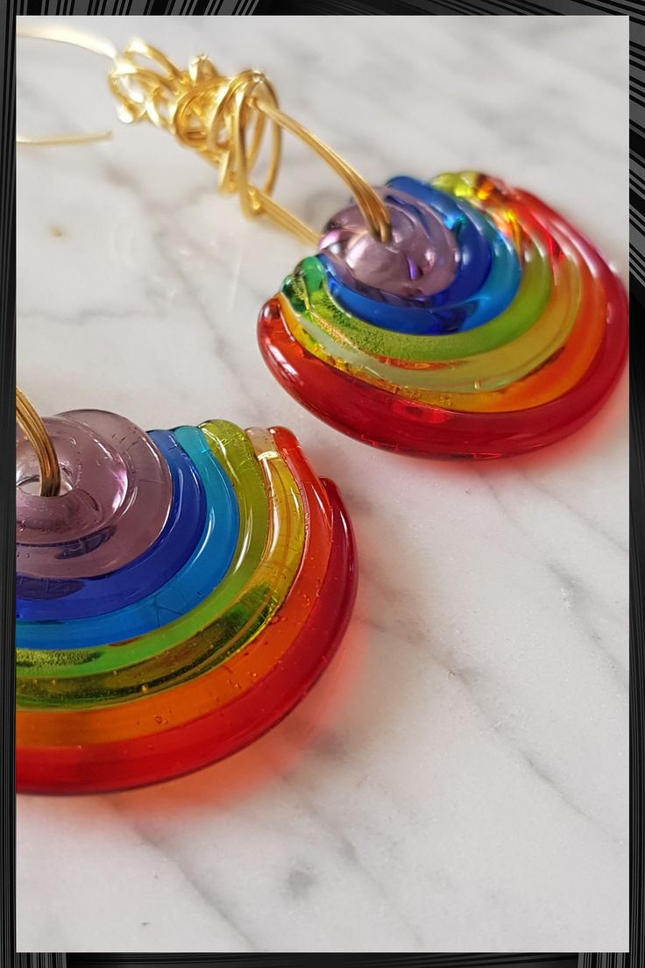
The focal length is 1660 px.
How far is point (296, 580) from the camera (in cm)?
8.8
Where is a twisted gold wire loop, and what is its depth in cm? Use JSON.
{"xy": [212, 123], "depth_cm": 10.6}
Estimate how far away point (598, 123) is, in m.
0.119
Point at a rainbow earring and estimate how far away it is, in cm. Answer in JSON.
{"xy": [166, 594], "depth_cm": 8.6}
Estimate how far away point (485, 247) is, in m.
0.104
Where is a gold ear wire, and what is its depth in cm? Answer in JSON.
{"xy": [75, 43], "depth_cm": 11.7}
